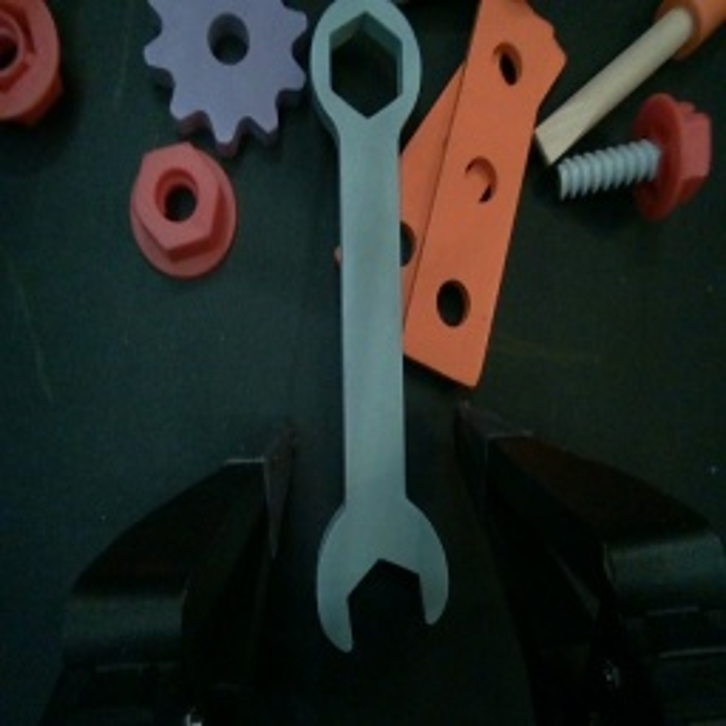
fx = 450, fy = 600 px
Question: Tell me how far into the scene pixel (180, 163) sits, measured from the camera. Write numbers in words.
Answer: eleven centimetres

Question: Tell me how far into the scene pixel (163, 191) sits, measured from the camera. Write numbers in words.
Answer: twelve centimetres

Question: Tell me how far into the scene pixel (80, 160) sits, measured from the camera. Write numbers in words.
Answer: twelve centimetres

Question: Tell me how far into the scene pixel (259, 384) sits, measured from the camera. Write numbers in words.
Answer: twelve centimetres

Question: Tell me how far into the scene pixel (557, 316) sits, measured from the camera. Write numbers in words.
Answer: thirteen centimetres

Question: Tell me how far into the scene pixel (222, 304) sits, measured from the camera. Write numbers in words.
Answer: twelve centimetres

